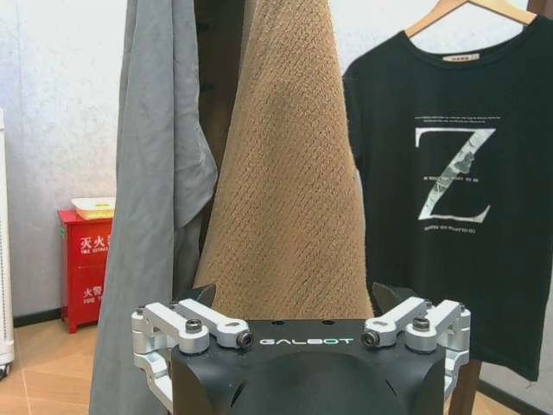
**Question:** In terms of distance to the camera, which is greater: point <486, 306> or point <73, 320>?
**Answer:** I'd go with point <73, 320>.

**Question:** Estimate the real-world distance between point <79, 291> and point <531, 320>. Round it.
**Answer:** 58 inches or so.

**Question:** Which of point <79, 291> and point <448, 175> is the camera farther from?
**Answer:** Point <79, 291> is further away.

**Question:** How far does the camera sit from point <68, 245>? Round it.
**Answer:** Roughly 48 inches from the viewpoint.

**Question:** Distance from point <509, 125> to point <73, 320>? Round it.
**Answer:** About 63 inches apart.

**Question:** Estimate how far from the lens point <531, 320> is. Round it.
**Answer:** It's roughly 21 inches from the lens.

**Question:** Are the camera and point <509, 125> separated by more than 15 inches? Reply YES or NO.
**Answer:** YES.

